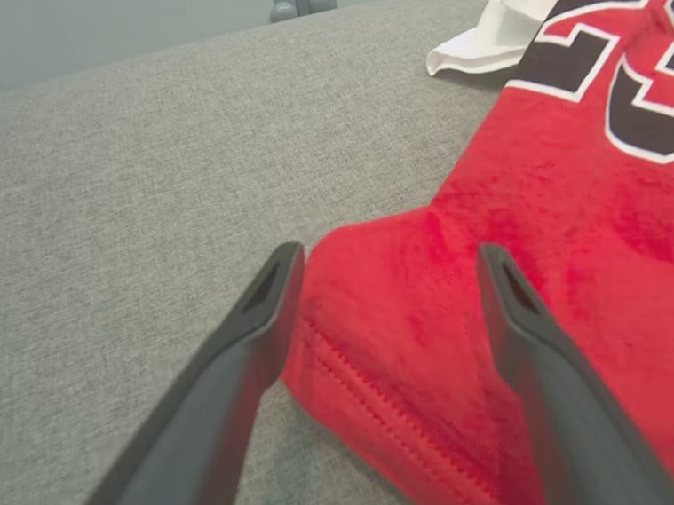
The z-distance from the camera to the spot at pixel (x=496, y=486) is 0.100 metres.
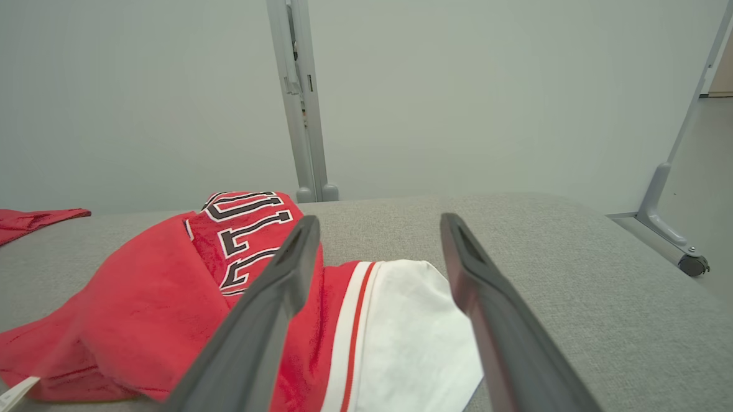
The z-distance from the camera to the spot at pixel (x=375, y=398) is 0.166 metres.
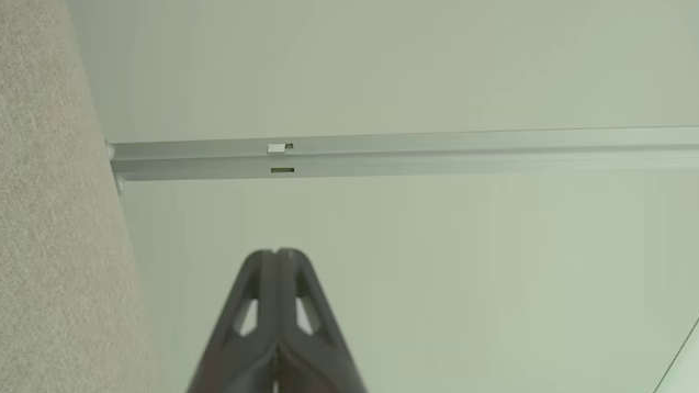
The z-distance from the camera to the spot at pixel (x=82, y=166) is 0.325 metres.
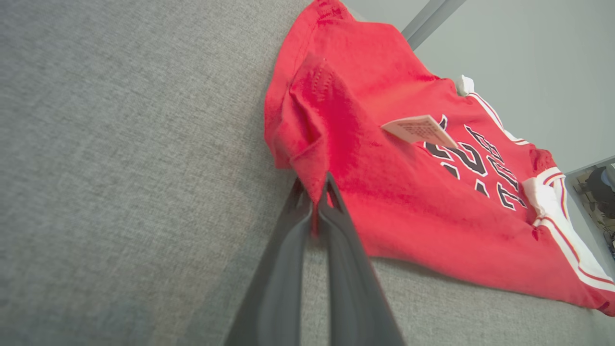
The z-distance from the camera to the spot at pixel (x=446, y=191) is 0.152 metres.
